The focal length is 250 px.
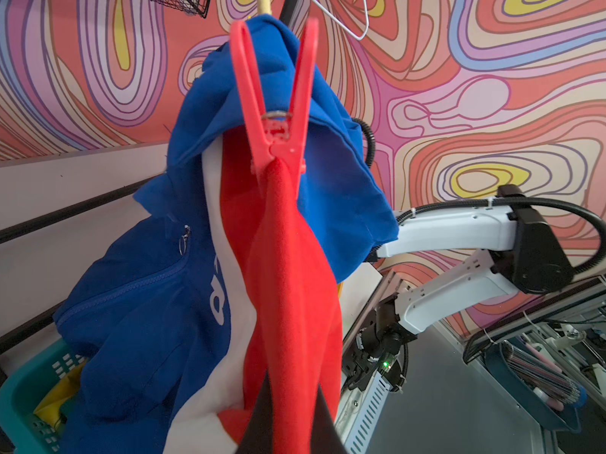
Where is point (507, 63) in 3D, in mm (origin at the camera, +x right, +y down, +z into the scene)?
(428, -324, 560)

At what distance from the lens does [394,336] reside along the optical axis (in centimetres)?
54.1

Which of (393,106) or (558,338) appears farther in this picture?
(558,338)

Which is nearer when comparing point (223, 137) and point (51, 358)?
point (223, 137)

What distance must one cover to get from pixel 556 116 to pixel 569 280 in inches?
14.39

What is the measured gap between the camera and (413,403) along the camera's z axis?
59.1cm

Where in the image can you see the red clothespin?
(272,118)

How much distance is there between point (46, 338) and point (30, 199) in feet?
0.897

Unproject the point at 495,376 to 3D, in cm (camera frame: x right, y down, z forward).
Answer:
(54.0, 39.6, 76.0)

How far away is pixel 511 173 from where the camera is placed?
2.024 ft

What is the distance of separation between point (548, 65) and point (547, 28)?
2.44 inches

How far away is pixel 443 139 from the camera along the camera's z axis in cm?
66.6

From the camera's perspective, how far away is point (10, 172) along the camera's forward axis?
468mm

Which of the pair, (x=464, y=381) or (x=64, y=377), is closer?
(x=64, y=377)

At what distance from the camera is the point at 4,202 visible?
1.416ft

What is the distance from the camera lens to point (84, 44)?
0.481 m

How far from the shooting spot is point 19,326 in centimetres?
32.5

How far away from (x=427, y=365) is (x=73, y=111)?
102.5cm
